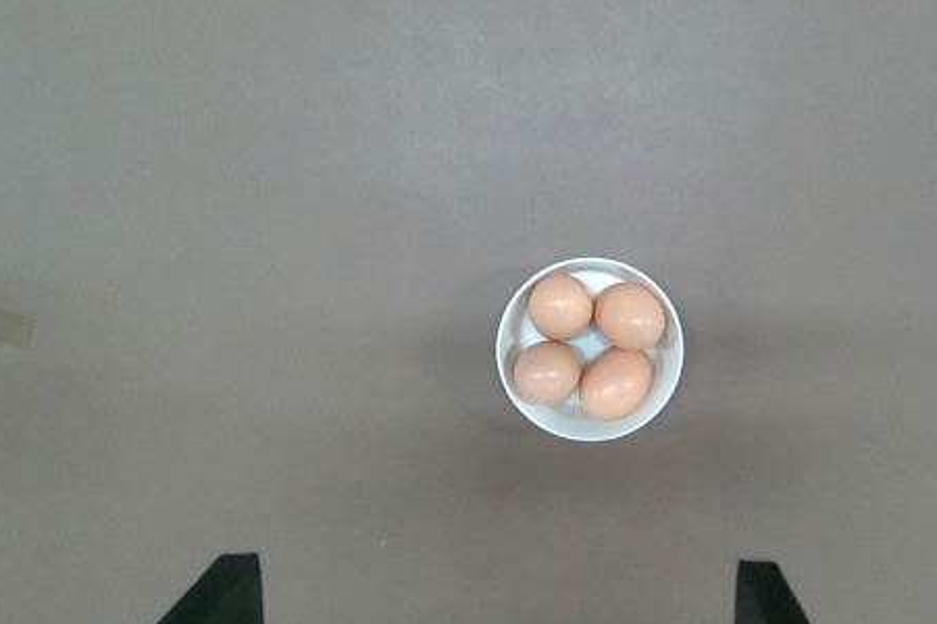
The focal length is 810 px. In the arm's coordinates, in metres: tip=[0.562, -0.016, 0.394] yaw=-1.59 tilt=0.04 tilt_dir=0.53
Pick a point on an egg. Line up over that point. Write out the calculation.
Egg: pixel (617, 383)
Where the gripper would land: (548, 331)
Offset right in the picture ≈ 0.045 m
Offset up in the picture ≈ -0.034 m
Picture right, in the arm's axes = (cos(yaw), sin(yaw)) = (cos(-1.59), sin(-1.59)) = (-0.019, -1.000)
Picture up, in the arm's axes = (-sin(yaw), cos(yaw)) = (1.000, -0.019)
Move = offset right · picture right + offset up · picture up = 0.045 · (-0.019, -1.000) + (-0.034) · (1.000, -0.019) = (-0.035, -0.044) m
New position = tip + move = (0.562, -0.016) + (-0.035, -0.044) = (0.527, -0.060) m
Length of the move = √((-0.035)² + (-0.044)²) = 0.056 m
Already lined up (within 0.02 m)? 0.056 ≥ 0.02, so no
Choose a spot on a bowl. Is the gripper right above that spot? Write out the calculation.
Bowl: pixel (565, 421)
Where the gripper would land: (548, 331)
Offset right in the picture ≈ 0.010 m
Offset up in the picture ≈ -0.062 m
Picture right, in the arm's axes = (cos(yaw), sin(yaw)) = (cos(-1.59), sin(-1.59)) = (-0.019, -1.000)
Picture up, in the arm's axes = (-sin(yaw), cos(yaw)) = (1.000, -0.019)
Move = offset right · picture right + offset up · picture up = 0.010 · (-0.019, -1.000) + (-0.062) · (1.000, -0.019) = (-0.062, -0.009) m
New position = tip + move = (0.562, -0.016) + (-0.062, -0.009) = (0.500, -0.025) m
Length of the move = √((-0.062)² + (-0.009)²) = 0.063 m
Lined up (within 0.02 m)? 0.063 ≥ 0.02, so no
